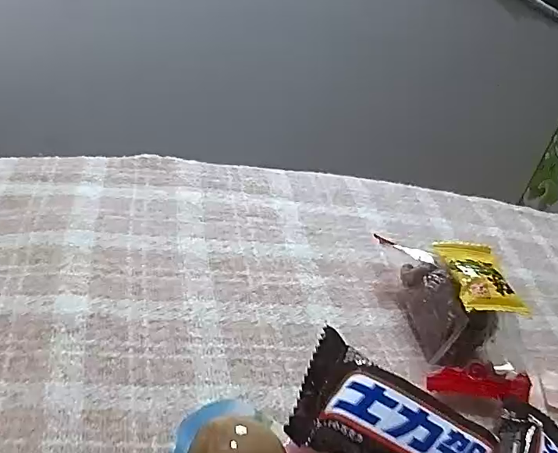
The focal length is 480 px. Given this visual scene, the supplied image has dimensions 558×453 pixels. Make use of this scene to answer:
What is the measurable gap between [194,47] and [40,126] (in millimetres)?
242

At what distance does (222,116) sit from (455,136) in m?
0.405

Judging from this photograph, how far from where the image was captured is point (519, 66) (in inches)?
29.27

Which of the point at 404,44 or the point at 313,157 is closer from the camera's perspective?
the point at 404,44

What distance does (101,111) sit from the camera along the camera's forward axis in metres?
0.634

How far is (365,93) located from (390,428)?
0.661 m

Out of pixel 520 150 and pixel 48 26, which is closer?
pixel 48 26

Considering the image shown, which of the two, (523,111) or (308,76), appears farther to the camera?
(523,111)

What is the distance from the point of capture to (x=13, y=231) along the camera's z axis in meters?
0.182

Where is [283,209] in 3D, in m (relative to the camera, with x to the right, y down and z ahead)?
(0.002, -0.009, 0.241)

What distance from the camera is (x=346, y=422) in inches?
4.79

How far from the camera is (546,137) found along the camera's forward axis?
851 millimetres

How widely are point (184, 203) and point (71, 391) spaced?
0.113 meters

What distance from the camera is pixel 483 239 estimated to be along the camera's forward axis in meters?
0.277

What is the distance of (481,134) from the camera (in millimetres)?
817

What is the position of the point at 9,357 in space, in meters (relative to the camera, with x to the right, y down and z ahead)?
(-0.087, 0.039, 0.133)

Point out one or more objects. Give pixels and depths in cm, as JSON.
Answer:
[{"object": "red-wrapped candy", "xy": [477, 381], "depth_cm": 16.4}, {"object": "yellow sachet", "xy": [481, 280], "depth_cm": 16.7}]

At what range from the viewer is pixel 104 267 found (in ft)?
0.581
